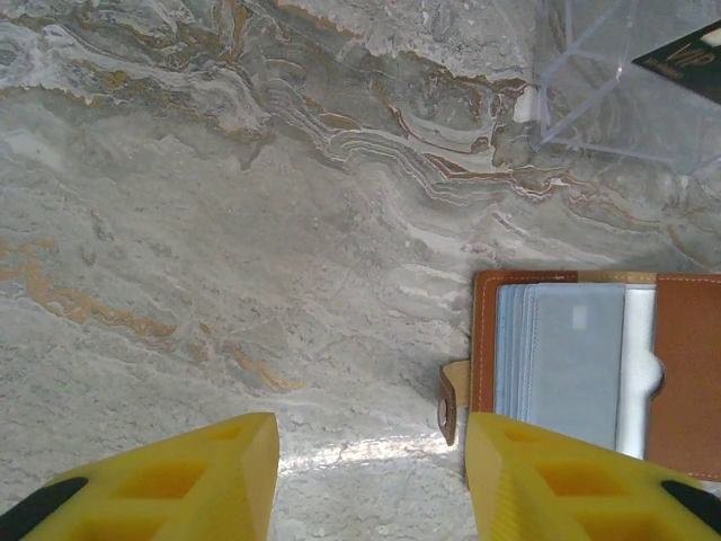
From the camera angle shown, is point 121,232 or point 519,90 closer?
point 121,232

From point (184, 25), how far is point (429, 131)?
103 millimetres

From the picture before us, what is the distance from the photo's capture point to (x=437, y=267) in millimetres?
197

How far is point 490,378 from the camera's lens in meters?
0.20

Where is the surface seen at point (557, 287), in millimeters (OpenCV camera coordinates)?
(87, 8, 200)

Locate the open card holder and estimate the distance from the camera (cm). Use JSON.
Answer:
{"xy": [687, 372], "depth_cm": 22.2}

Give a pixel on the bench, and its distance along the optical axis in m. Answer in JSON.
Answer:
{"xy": [225, 224], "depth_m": 0.168}

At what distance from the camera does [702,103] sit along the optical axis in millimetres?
239

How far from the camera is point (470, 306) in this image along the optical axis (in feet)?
0.67

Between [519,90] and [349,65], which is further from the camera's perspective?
[519,90]

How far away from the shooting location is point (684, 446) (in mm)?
226

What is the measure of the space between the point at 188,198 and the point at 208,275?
0.03 metres

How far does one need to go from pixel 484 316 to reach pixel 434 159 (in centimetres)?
7.4

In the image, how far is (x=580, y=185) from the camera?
0.715 ft

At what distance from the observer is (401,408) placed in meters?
0.20

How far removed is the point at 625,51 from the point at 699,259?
0.399ft

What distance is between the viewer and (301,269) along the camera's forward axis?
178 millimetres

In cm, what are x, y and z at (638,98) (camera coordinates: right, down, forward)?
(14.0, -8.9, 22.5)

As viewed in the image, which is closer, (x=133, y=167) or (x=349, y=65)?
(x=133, y=167)
